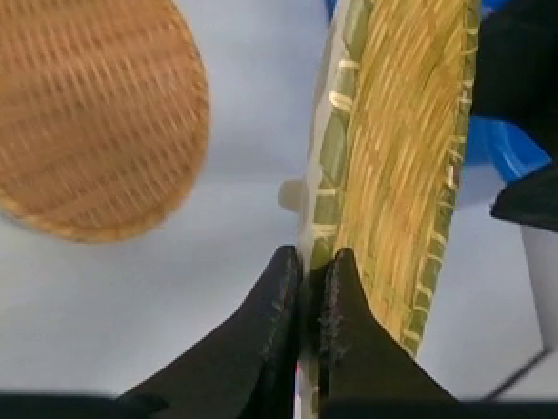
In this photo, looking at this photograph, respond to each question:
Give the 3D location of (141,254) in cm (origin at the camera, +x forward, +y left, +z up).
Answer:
(45.4, 8.0, -2.6)

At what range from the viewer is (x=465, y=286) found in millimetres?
755

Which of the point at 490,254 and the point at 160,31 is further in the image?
the point at 490,254

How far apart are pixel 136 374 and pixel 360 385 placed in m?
0.378

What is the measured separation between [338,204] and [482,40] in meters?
0.211

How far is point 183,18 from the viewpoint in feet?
1.547

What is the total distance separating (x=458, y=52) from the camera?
9.87 inches

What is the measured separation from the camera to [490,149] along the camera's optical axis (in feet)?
1.730

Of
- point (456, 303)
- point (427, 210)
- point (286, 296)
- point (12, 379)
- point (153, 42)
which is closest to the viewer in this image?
point (286, 296)

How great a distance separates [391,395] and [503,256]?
801 mm

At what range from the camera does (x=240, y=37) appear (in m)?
0.549

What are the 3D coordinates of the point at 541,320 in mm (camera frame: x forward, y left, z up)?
(914, -328, -139)

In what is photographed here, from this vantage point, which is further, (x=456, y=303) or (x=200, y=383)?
(x=456, y=303)

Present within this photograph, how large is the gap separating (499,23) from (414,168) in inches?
4.89

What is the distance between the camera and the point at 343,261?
130 mm

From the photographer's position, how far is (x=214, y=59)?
20.64 inches

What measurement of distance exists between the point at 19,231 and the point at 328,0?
354 millimetres

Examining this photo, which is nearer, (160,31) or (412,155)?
(412,155)

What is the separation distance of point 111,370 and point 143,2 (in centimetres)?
21.6

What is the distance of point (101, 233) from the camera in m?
0.411

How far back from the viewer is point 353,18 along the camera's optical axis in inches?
5.59

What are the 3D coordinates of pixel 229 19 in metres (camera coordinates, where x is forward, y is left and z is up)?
(0.542, 0.035, 0.138)

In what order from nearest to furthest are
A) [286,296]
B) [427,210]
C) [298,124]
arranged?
[286,296] < [427,210] < [298,124]
